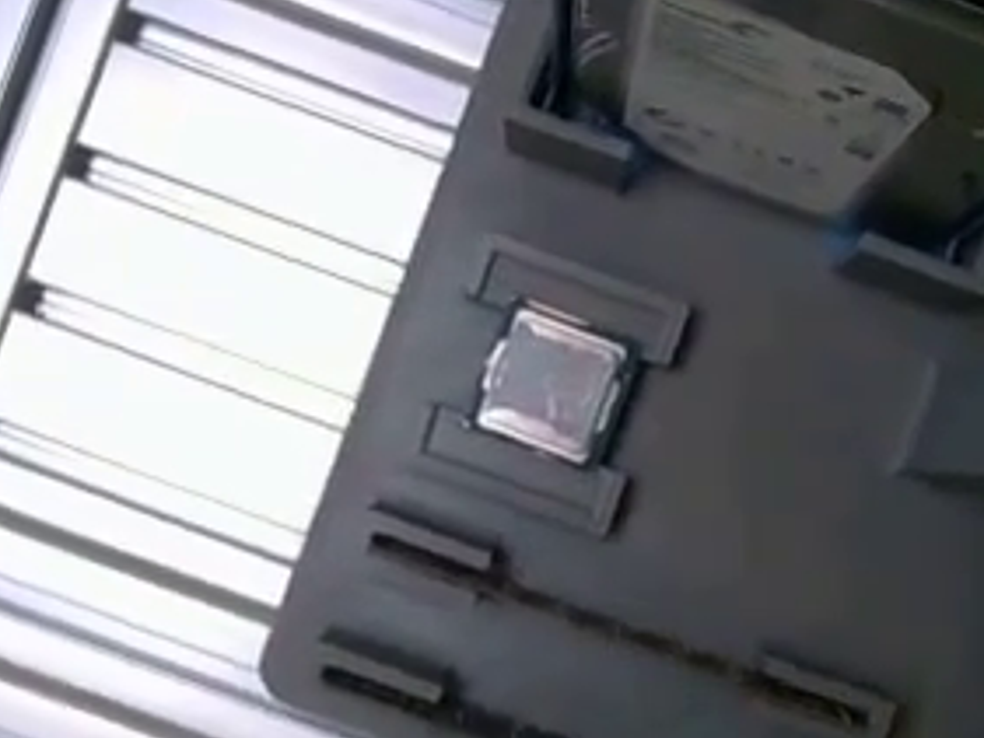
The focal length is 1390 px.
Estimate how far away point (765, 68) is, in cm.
27.3
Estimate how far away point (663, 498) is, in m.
0.370
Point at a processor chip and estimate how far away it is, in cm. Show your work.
Position in the image: (551, 389)
Opposite edges: (488, 359), (614, 410)
Span in the image = sqrt((614 - 488)^2 + (410 - 359)^2) = 136 px
Real span: about 3.5 cm
Depth = focal length * real span / span in the image = 1390 * 3.5 / 136 = 35.8 cm
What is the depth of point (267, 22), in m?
0.376
